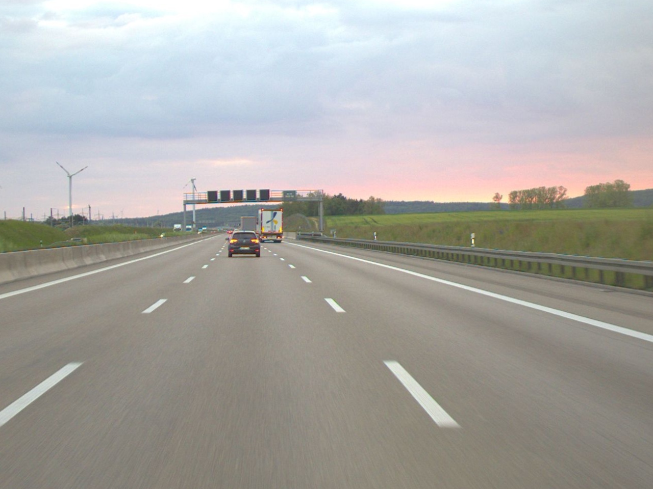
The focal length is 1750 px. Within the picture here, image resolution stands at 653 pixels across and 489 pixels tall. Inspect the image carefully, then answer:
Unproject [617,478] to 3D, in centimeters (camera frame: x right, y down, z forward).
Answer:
(178, 142, 1074)

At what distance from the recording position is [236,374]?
18.0m

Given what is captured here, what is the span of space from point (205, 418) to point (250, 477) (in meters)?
3.27

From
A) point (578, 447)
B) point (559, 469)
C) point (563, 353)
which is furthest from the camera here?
point (563, 353)

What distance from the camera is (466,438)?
41.6 ft

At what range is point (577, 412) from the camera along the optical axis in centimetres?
1459

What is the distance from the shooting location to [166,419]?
13.7m

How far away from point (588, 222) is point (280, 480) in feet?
194

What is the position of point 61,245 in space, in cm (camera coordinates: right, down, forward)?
(-916, 4, 6038)

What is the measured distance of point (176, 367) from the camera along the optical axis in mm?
18844

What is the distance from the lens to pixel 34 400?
15.2m

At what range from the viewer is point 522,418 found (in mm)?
14110

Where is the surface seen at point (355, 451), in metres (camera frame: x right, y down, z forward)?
(0.20, 1.40, 11.91)

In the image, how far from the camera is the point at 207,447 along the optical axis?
12.0 m

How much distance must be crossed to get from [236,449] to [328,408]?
2.78 meters

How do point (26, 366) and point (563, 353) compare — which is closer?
point (26, 366)

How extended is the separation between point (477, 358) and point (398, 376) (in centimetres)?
272

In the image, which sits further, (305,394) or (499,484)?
(305,394)

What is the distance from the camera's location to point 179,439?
40.8ft

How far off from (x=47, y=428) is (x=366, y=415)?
261cm

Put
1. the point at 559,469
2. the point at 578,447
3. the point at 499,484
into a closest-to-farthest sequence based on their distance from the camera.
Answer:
the point at 499,484, the point at 559,469, the point at 578,447

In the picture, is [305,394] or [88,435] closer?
[88,435]

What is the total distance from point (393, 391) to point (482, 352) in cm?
515
